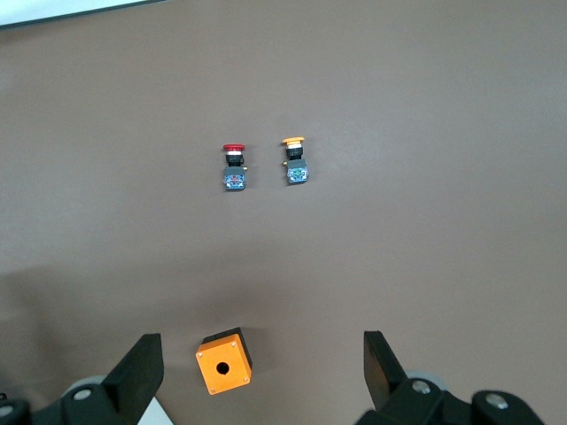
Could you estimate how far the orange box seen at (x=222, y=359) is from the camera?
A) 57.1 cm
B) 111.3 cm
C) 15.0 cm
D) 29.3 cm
A) 57.1 cm
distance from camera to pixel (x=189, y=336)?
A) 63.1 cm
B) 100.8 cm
A) 63.1 cm
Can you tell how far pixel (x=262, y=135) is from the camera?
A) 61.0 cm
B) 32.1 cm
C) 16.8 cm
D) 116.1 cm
A) 61.0 cm
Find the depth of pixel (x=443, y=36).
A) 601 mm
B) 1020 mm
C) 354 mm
A) 601 mm
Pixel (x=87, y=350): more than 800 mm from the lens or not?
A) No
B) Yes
A) No
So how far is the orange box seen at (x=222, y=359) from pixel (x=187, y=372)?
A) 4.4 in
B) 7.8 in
A) 4.4 in
